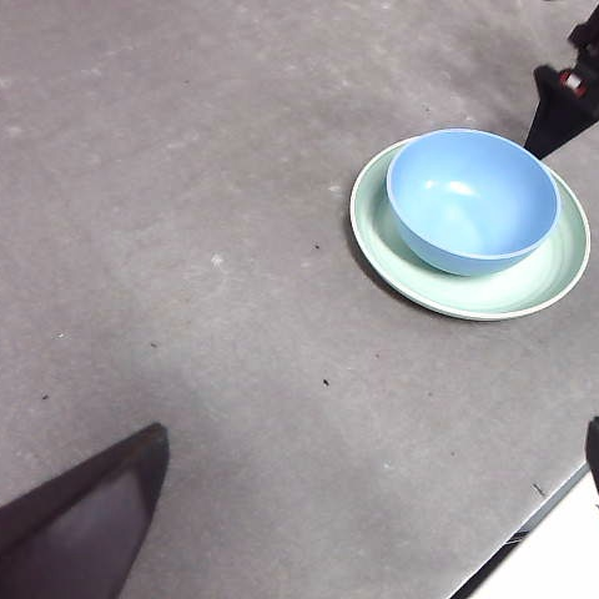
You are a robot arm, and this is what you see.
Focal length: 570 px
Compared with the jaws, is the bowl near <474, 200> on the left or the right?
Right
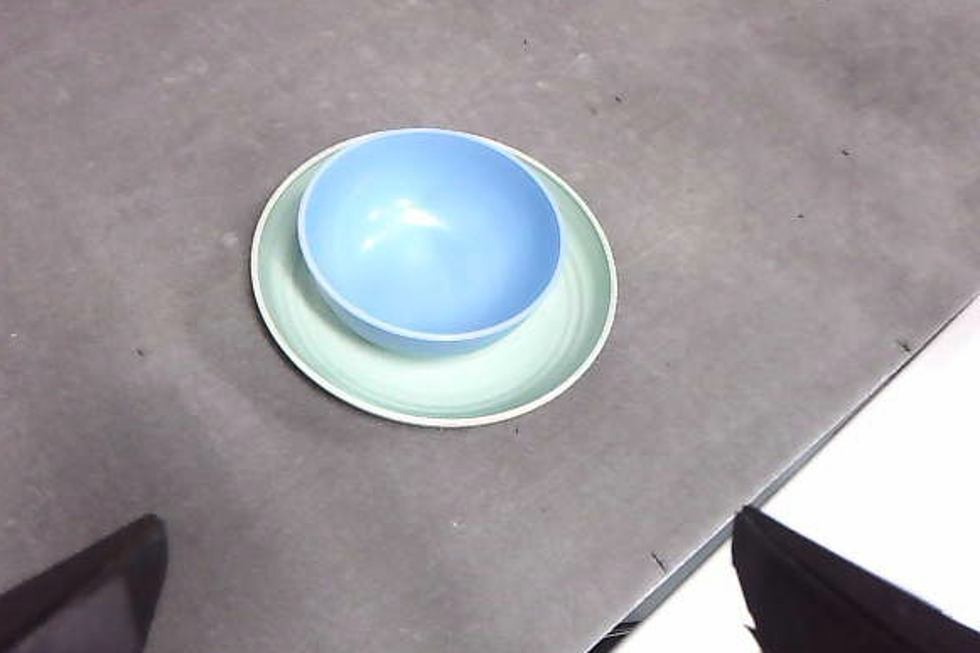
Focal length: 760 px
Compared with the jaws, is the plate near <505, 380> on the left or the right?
Right
